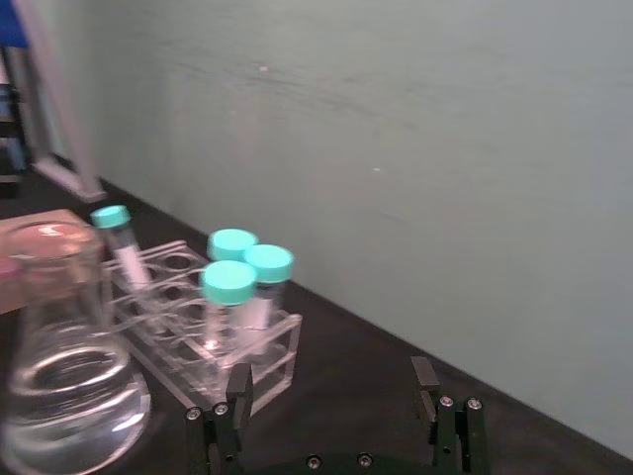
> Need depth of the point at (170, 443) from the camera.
approx. 0.272 m
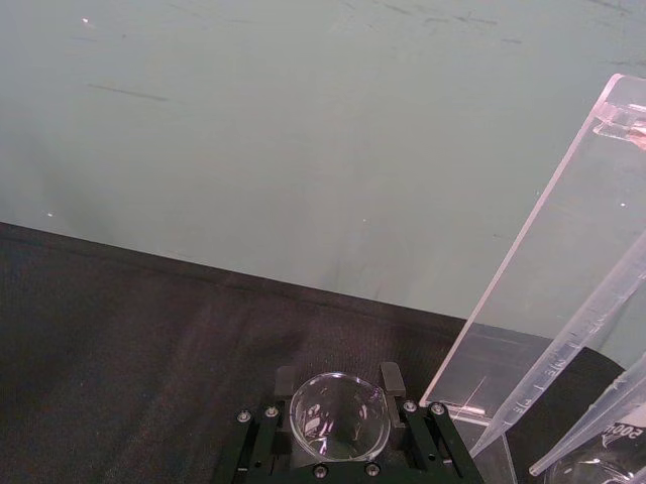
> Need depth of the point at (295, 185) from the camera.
approx. 0.667 m
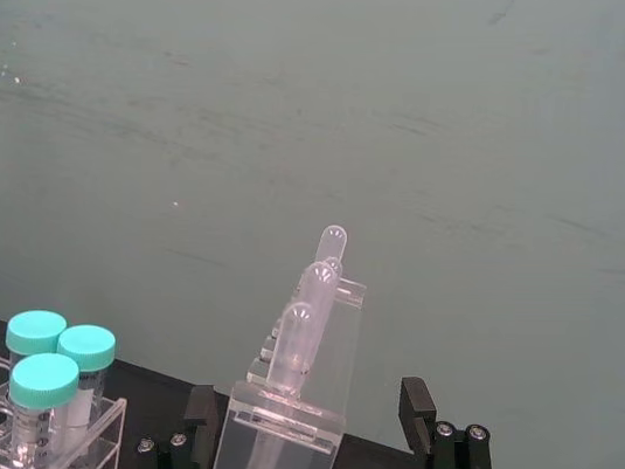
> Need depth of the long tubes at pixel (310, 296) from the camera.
approx. 0.194 m
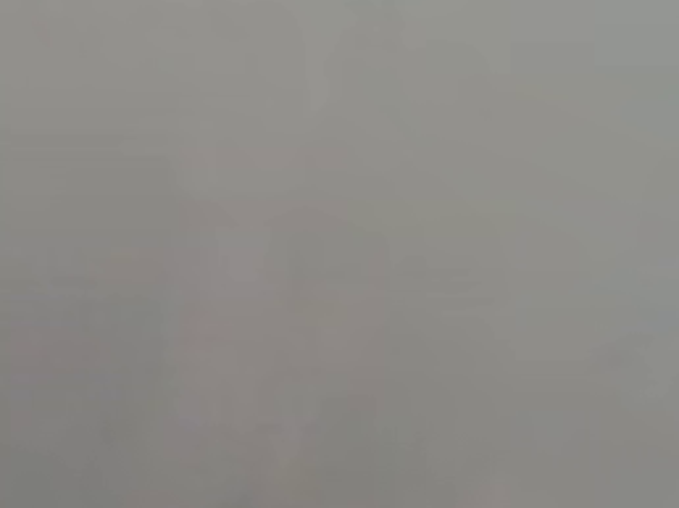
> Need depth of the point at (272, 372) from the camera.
approx. 0.698 m
